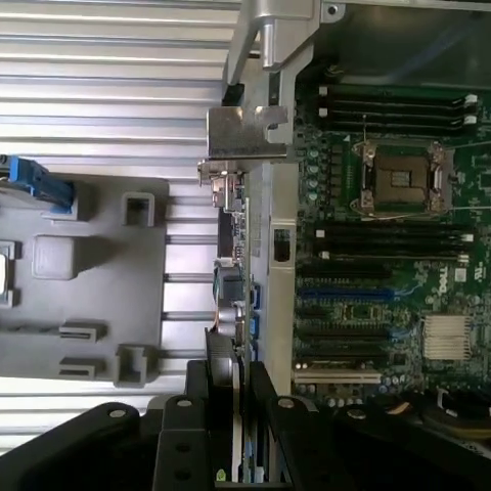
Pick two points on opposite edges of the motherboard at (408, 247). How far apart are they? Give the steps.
Real size ~ 30.3 cm
Opposite edges: (408, 88), (408, 390)
Apparent size = 390 - 88 = 302 px
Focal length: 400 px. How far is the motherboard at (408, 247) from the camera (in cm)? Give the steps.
Distance from the camera = focal length * real size / apparent size = 400 * 30.3 / 302 = 40.1 cm
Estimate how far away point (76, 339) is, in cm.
38.1
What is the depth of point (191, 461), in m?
0.079
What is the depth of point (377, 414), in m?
0.100
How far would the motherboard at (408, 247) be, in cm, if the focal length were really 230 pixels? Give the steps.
Distance from the camera = focal length * real size / apparent size = 230 * 30.3 / 302 = 23.1 cm
